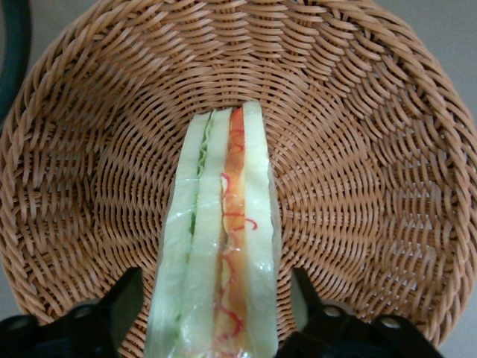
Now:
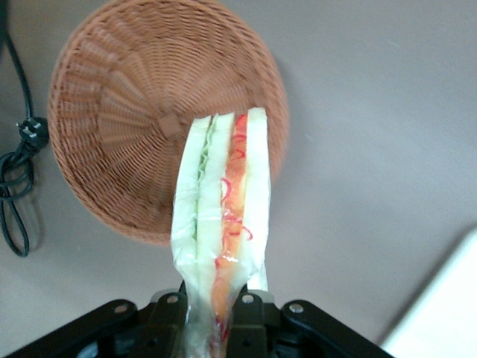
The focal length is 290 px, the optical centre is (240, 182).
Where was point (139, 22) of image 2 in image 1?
[237, 22]
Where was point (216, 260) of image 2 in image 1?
moved
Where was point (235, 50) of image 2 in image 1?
[404, 129]
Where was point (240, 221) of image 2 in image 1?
moved
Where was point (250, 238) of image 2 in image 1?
moved
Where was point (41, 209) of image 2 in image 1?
out of view
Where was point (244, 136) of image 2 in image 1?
moved
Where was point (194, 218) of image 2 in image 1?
moved
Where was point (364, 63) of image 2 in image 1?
out of view
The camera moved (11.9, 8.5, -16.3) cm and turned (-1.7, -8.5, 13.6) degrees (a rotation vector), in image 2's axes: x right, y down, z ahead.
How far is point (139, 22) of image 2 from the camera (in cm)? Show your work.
In image 1: (237, 22)
Lens distortion: small
With the camera's turn undone = (237, 22) rotated by (1.7, 8.5, -13.6) degrees = (241, 11)
Disparity in x = 241 - 139 = 102 px
Pixels from centre = 241 - 240 = 1 px
Depth = (focal length * move right - pixels from centre * move ahead) / disparity = (290 * 11.9 - 1 * (-16.3)) / 102 = (3451 - (-16.3)) / 102 = 3467.3 / 102 = 34.0 cm
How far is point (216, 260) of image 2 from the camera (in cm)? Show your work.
In image 1: it moved, so can't triangulate
Depth ≈ 12.4 cm
